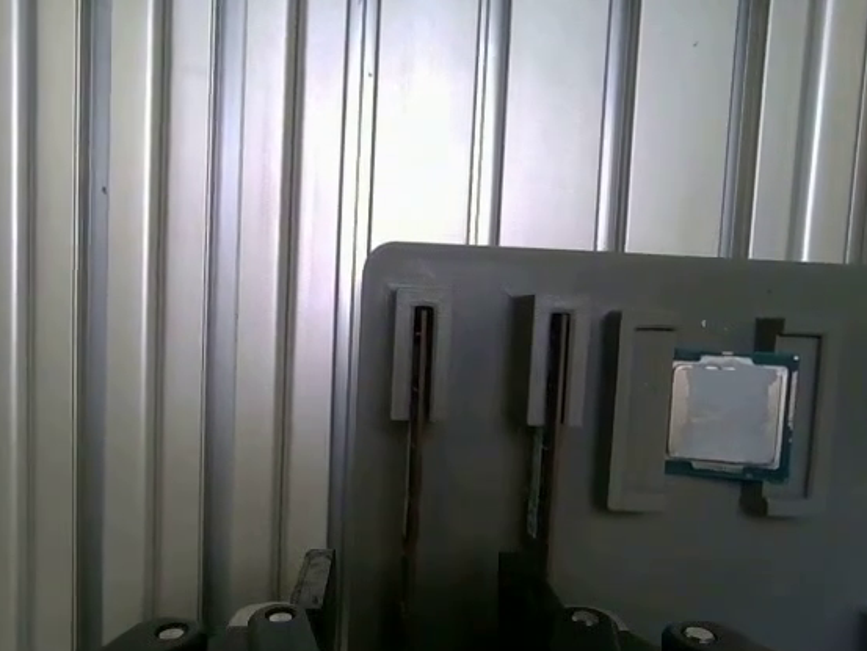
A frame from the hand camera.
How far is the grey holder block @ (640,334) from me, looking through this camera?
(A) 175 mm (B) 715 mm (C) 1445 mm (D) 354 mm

A

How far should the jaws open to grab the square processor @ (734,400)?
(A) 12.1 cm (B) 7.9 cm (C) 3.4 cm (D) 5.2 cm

C

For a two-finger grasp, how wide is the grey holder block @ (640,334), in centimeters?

1.7 cm

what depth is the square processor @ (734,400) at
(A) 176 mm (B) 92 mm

A

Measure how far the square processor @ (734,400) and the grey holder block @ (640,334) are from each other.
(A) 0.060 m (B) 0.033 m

B

